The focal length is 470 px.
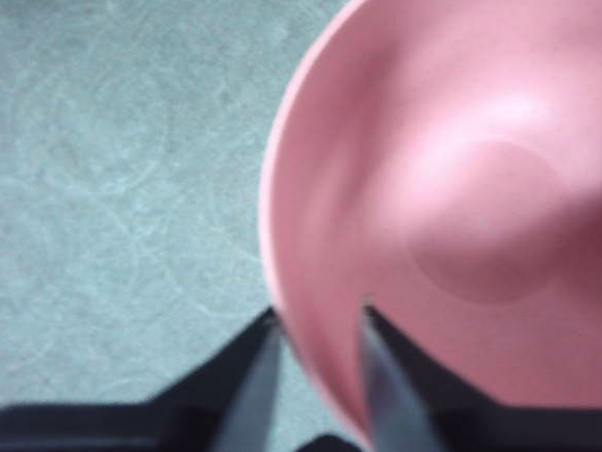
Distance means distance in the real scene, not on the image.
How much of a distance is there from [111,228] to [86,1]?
0.103 meters

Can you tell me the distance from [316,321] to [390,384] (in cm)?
4.8

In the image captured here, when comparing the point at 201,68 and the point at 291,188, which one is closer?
the point at 291,188

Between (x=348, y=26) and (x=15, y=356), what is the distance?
0.701ft

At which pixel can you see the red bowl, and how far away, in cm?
[469,184], 18.5 cm

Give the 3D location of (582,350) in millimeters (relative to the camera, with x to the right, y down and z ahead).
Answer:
(96, 43, 157)

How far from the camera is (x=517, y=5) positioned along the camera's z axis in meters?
0.135

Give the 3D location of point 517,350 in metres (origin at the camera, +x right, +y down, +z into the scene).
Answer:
(0.077, 0.044, 0.164)

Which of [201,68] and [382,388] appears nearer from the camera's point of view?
[382,388]

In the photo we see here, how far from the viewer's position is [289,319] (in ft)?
0.381

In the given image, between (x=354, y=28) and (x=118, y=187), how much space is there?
0.142 m

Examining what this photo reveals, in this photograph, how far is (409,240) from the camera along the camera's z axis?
0.610 ft

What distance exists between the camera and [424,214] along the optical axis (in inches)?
7.32

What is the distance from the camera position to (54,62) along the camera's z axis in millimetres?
219

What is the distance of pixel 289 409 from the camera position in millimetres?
209

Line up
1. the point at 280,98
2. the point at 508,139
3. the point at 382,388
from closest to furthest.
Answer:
the point at 382,388 < the point at 508,139 < the point at 280,98

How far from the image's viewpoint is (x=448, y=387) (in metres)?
0.086

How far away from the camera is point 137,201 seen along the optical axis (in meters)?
0.217
